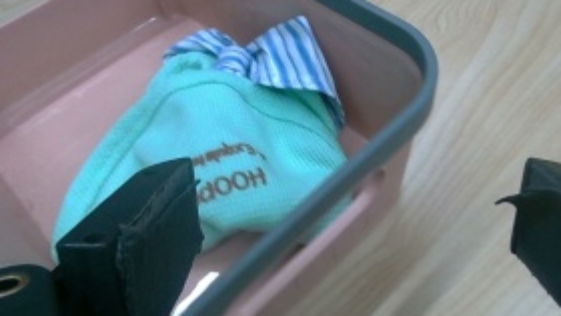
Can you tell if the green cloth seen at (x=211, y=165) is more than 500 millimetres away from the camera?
No.

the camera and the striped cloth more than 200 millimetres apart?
Yes.

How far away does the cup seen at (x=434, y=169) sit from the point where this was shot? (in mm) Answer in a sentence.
I'd need a view that shows the cup, and this one doesn't.

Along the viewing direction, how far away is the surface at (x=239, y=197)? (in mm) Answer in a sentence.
The depth is 200 millimetres.

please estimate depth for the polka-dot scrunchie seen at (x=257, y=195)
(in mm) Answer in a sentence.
The camera can't see the polka-dot scrunchie from here.

